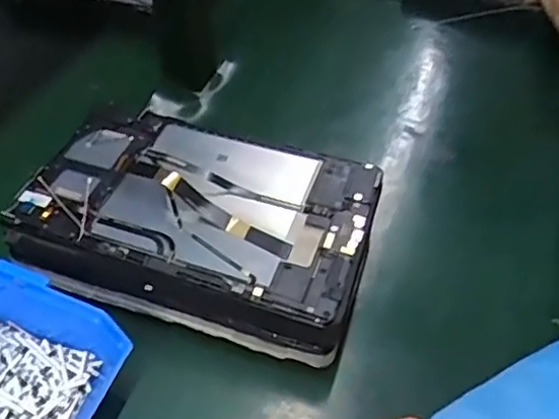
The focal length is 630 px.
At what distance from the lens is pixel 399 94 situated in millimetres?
632

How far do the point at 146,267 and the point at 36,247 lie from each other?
0.09 m

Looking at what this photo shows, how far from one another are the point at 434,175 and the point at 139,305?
0.916 ft

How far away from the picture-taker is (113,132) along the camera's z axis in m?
0.50

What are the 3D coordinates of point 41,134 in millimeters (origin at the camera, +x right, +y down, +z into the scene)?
(-272, -86, 697)

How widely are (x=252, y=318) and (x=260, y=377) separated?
0.04 meters

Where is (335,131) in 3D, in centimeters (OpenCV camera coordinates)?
(5.0, -7.1, 57.9)

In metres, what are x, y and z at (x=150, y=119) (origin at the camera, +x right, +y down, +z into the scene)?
(-0.107, -0.075, 0.513)

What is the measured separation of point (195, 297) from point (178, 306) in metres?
0.02

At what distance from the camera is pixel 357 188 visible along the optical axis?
0.46 m

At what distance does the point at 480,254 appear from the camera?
19.78 inches

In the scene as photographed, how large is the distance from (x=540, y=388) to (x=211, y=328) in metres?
0.20

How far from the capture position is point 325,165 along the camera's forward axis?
1.556 ft

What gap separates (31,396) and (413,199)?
1.079 ft

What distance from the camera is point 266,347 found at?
0.41 meters

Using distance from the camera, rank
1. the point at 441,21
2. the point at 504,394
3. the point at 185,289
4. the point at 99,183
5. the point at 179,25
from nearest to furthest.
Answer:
the point at 504,394 < the point at 185,289 < the point at 99,183 < the point at 179,25 < the point at 441,21

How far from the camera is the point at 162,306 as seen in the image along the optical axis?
426 mm

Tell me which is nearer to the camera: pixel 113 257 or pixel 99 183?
pixel 113 257

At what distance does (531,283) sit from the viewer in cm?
49.1

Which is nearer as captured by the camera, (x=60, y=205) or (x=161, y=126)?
(x=60, y=205)

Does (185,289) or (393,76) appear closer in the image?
(185,289)

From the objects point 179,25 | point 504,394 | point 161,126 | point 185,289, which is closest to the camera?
point 504,394

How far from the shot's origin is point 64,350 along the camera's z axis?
401 mm
